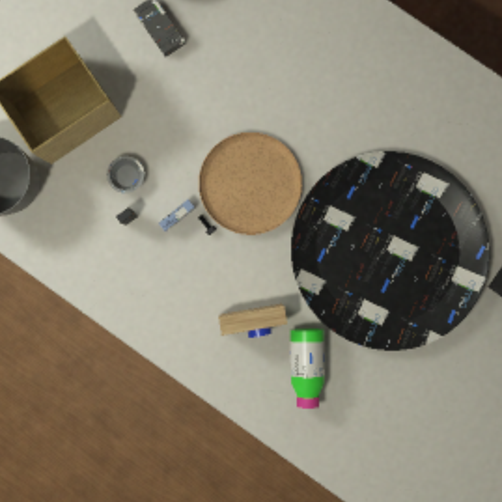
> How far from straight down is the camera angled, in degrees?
2
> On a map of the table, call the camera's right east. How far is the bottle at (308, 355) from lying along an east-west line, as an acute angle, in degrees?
89
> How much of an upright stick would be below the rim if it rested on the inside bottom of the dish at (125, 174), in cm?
1.6
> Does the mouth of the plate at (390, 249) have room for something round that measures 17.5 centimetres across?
Yep
